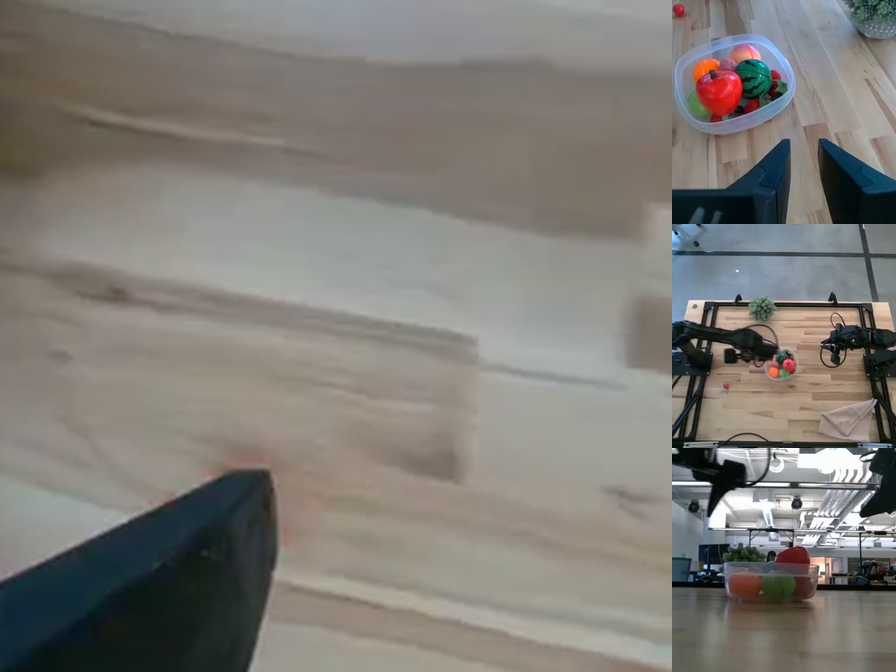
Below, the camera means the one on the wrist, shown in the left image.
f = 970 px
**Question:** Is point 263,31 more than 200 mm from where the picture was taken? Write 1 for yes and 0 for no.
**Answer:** 1

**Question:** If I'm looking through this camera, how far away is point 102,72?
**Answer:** 28.6 cm

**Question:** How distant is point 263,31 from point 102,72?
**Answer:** 4.9 cm

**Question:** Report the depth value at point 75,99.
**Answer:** 29.2 cm

